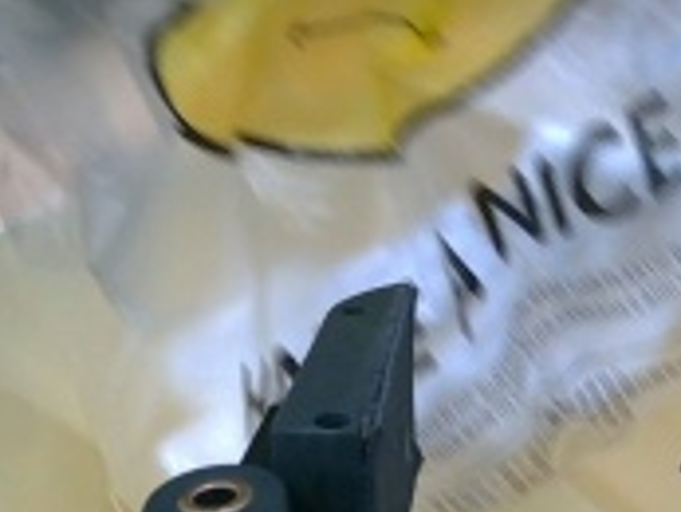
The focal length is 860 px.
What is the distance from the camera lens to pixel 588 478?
0.919 feet

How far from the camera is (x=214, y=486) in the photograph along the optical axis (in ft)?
0.233

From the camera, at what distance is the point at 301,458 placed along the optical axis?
0.238ft

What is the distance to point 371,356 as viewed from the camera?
0.086 metres

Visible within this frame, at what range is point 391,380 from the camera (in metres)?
0.083

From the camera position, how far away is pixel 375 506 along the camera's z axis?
73mm
